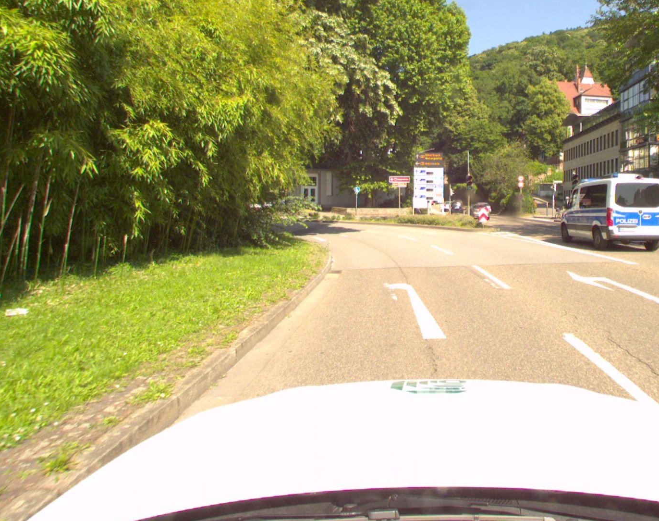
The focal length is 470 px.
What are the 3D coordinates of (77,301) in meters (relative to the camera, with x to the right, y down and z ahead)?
(-3.34, 0.49, 7.34)

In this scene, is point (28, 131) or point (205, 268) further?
point (205, 268)

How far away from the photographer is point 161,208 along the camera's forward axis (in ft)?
33.7

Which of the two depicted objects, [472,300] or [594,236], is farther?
[594,236]

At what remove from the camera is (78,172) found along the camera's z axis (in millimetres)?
7705

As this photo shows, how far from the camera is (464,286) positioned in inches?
324

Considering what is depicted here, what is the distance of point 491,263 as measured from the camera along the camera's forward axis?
11.2 meters

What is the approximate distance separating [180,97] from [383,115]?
1381cm

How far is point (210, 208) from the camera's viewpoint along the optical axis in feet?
43.6

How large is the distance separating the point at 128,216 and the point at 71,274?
5.24ft

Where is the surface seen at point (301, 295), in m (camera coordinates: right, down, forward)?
(-0.38, 0.54, 7.83)

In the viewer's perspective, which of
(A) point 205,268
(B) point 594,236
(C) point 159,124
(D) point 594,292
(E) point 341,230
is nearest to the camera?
(D) point 594,292

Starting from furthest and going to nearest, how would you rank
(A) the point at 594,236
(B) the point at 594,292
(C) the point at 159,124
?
(A) the point at 594,236 > (C) the point at 159,124 > (B) the point at 594,292

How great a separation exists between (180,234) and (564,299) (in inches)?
396

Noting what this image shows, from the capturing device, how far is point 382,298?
25.1 feet

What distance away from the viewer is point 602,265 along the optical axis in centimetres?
992

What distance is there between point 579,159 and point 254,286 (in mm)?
68313

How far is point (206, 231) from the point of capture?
536 inches

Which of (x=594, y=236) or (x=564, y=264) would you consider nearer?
(x=564, y=264)

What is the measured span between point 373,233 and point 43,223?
17.5 meters

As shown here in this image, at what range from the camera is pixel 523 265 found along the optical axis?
34.5 feet

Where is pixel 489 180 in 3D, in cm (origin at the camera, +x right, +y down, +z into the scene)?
(2015, -973, 5503)

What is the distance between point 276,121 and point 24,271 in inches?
233
